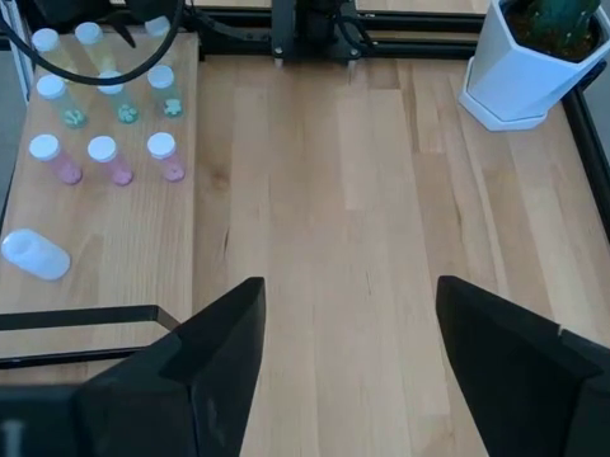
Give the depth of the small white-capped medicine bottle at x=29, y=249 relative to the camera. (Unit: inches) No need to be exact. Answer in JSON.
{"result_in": 14}
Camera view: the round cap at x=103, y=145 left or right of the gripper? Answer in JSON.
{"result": "left"}
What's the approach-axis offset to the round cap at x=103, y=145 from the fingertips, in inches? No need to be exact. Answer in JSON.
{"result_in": 12}
